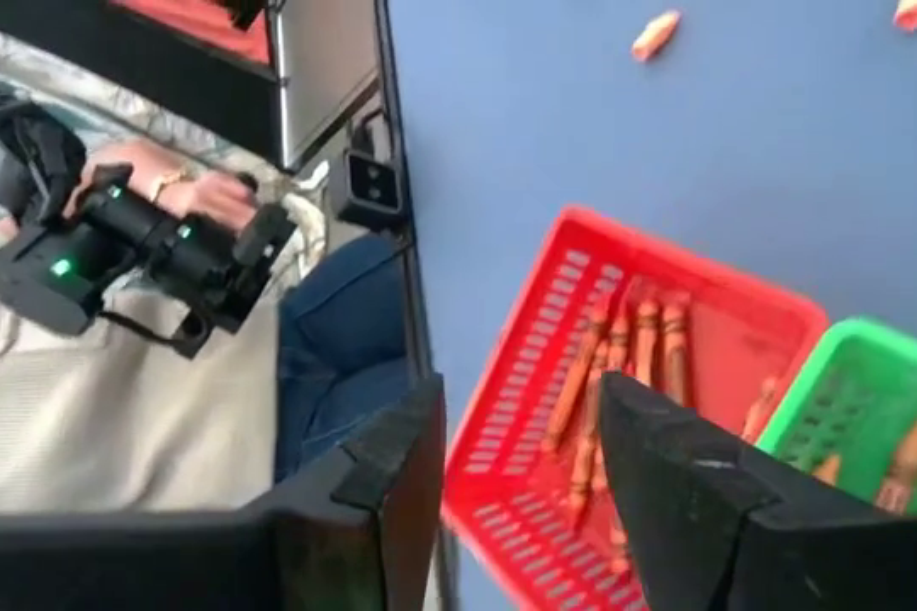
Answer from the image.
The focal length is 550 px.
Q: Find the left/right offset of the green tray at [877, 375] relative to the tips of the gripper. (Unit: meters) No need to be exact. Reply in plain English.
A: I need to move sideways to line up with the green tray at [877, 375], and the move is 0.11 m to the right.
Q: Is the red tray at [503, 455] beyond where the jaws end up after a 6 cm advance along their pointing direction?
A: yes
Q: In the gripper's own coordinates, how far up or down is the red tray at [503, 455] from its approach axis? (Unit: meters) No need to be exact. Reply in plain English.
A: For the arm to point straight at the red tray at [503, 455], its up/down shift in the tool frame is 0.11 m down.
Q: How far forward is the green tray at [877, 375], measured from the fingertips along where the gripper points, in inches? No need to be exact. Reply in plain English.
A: The approach depth from the fingertips to the green tray at [877, 375] is about 2 in.
